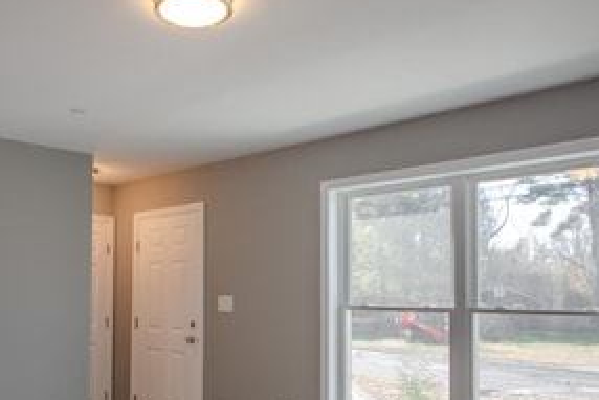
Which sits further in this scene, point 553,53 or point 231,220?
point 231,220

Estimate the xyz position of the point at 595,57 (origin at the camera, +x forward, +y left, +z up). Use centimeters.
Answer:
(334, -138, 66)

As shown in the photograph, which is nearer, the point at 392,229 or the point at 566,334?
the point at 566,334

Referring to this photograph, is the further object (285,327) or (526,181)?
(285,327)

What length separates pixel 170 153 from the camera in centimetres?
515

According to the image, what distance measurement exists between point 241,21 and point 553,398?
8.53 feet

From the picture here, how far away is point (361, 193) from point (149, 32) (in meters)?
2.25

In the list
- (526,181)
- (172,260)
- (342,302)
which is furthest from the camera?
(172,260)

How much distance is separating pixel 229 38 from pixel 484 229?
6.60 ft

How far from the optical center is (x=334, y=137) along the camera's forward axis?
15.5 feet

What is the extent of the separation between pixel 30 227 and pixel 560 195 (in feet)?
11.9

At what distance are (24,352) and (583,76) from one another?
13.3 feet

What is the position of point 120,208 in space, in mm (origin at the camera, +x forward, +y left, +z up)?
(6347, 1873, -90)

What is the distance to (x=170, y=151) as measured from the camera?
5.08 meters

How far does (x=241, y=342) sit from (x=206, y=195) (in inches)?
52.3

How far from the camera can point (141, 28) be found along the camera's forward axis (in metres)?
2.76

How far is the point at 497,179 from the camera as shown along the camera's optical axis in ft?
13.1

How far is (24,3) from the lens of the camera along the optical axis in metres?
2.46

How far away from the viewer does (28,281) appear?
4.57 metres

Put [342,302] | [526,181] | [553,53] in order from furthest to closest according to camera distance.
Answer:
[342,302] > [526,181] > [553,53]

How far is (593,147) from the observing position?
357cm

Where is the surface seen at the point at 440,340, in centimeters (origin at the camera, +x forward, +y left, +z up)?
(409, -87, -90)

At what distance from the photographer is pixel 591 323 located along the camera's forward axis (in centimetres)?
353
